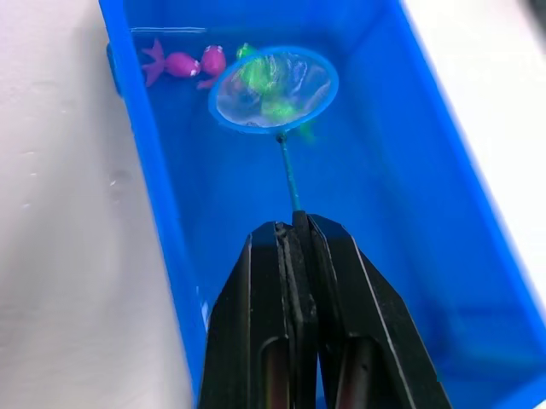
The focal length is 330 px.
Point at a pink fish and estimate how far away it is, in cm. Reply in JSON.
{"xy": [213, 60], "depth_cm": 22.0}
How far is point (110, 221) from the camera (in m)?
0.191
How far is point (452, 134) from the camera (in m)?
0.198
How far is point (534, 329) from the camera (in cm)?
17.3
